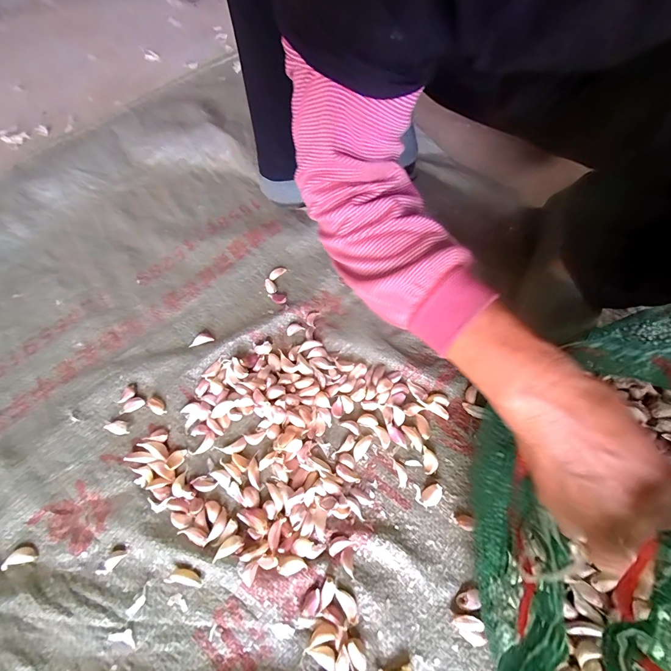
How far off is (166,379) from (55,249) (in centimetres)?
28.0

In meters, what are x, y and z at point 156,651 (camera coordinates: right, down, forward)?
(-0.147, 0.259, 0.282)

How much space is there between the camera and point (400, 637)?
28.3cm

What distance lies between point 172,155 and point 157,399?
0.39 meters

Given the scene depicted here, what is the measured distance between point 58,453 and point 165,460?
111 millimetres

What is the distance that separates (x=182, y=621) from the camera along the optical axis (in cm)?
29.1

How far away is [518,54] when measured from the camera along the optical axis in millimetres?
207

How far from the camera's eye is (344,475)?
0.33 m

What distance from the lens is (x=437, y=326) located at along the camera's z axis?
24.5 cm

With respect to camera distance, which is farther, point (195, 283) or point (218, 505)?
point (195, 283)

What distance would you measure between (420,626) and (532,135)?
536 mm

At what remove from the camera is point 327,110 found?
21.8cm

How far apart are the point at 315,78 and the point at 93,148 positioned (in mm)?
503

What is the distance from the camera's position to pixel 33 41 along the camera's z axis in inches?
31.54

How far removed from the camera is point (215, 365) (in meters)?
0.39

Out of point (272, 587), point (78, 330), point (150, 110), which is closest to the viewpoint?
point (272, 587)

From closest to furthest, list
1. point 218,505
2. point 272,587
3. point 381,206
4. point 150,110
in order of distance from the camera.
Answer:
point 381,206 < point 272,587 < point 218,505 < point 150,110

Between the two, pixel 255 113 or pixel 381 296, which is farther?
pixel 255 113

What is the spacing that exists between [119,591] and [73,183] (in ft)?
1.73

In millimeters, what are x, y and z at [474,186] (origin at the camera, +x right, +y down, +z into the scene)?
(212, -226, 523)

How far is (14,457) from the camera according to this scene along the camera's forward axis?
344 millimetres

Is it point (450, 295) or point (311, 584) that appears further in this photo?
point (311, 584)

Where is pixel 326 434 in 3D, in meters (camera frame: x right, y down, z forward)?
(-0.009, 0.103, 0.357)
